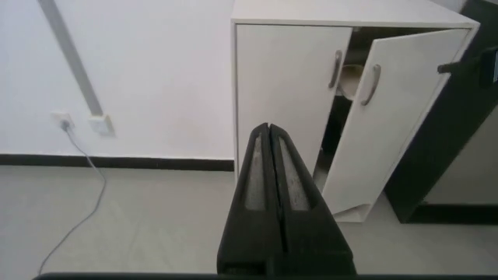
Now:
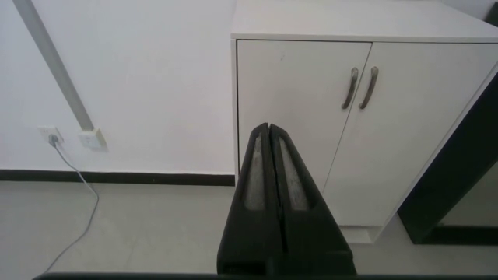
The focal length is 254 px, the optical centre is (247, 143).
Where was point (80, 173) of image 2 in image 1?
[89, 158]
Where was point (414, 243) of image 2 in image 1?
[401, 222]
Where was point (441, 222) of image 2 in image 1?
[424, 201]
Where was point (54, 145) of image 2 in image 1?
[66, 130]
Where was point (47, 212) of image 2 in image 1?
[58, 194]
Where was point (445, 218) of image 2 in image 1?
[427, 197]
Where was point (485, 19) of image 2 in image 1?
[460, 11]
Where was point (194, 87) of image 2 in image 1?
[197, 75]
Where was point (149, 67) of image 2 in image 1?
[156, 55]
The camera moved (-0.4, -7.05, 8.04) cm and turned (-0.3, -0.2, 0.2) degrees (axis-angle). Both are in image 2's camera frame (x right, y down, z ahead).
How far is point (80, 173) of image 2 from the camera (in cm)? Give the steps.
In image 1: (89, 158)
Lens distortion: small
Without the rotation = (89, 158) rotated by (0.3, 0.2, -0.2) degrees = (90, 157)
Disparity in y = 157 - 173 = -16 px
Pixels from centre = 157 - 143 = 14 px
Depth = (focal length * move down - pixels from centre * move ahead) / disparity = (254 * (-7.05) - 14 * 8.04) / (-16) = (-1790.7 - 112.56) / (-16) = -1903.26 / (-16) = 119.0 cm
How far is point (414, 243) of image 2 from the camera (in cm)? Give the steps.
In image 1: (401, 222)
Lens distortion: small
Without the rotation = (401, 222) rotated by (0.3, 0.2, -0.2) degrees = (402, 220)
Disparity in y = 220 - 243 = -23 px
Pixels from centre = 220 - 143 = 77 px
Depth = (focal length * move down - pixels from centre * move ahead) / disparity = (254 * (-7.05) - 77 * 8.04) / (-23) = (-1790.7 - 619.08) / (-23) = -2409.78 / (-23) = 104.8 cm
